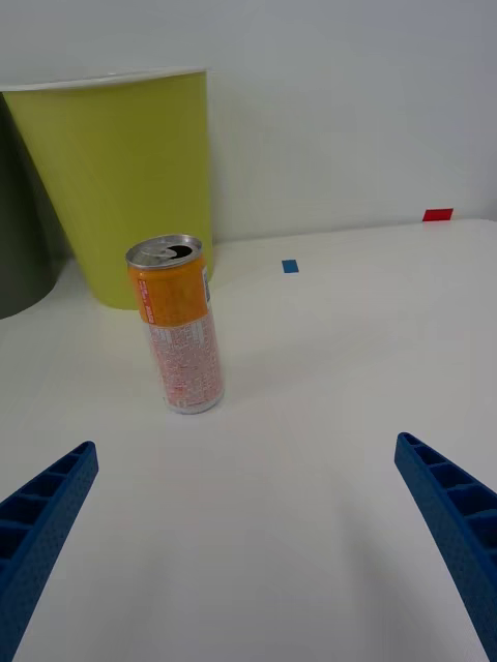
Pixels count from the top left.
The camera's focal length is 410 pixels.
<question>From the camera's point of view, which is nearer: the spot at pixel (252, 24) or the spot at pixel (145, 419)?</question>
<answer>spot at pixel (145, 419)</answer>
<question>Which is closer to where the photo was taken from, the spot at pixel (387, 242) or the spot at pixel (270, 490)?</question>
<answer>spot at pixel (270, 490)</answer>
<question>Tell me how far into the scene the spot at pixel (389, 590) sits, measured from the camera. Give it in cm.</question>
<answer>21.1</answer>
<question>What distance is the spot at pixel (439, 445) from the camera at in cm?</question>
<answer>28.4</answer>
<question>Is the gap between the camera and the spot at pixel (413, 189) smaller than 100 cm?</question>
<answer>yes</answer>
<question>How far is the spot at pixel (439, 445) away from the spot at pixel (145, 419) in cm?</question>
<answer>22.1</answer>
